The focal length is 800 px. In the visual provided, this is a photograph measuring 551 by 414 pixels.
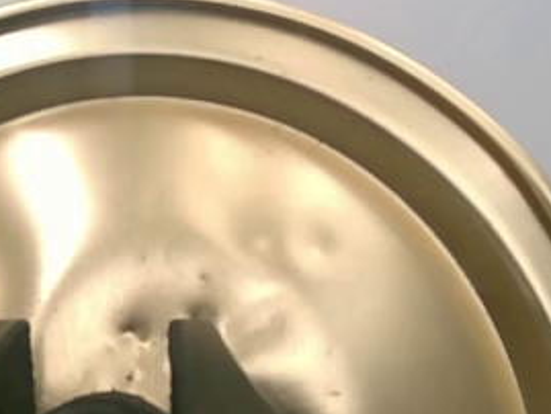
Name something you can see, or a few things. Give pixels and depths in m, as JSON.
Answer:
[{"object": "lid", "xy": [336, 279], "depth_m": 0.139}]

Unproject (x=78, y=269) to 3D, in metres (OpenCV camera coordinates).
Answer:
(-0.034, 0.011, 0.137)

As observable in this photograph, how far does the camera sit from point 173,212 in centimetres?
14.0

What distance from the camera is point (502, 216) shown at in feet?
0.437

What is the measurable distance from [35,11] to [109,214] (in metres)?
0.039

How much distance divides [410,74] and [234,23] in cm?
3.2

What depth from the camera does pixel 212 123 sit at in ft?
0.471

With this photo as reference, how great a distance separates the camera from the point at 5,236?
13.7 cm

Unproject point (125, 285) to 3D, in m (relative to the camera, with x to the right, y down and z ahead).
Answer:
(-0.026, 0.014, 0.137)

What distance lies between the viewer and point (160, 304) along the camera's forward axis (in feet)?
0.451

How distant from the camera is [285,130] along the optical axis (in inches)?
5.66

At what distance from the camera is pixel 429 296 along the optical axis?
0.456 ft

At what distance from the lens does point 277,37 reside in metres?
0.140
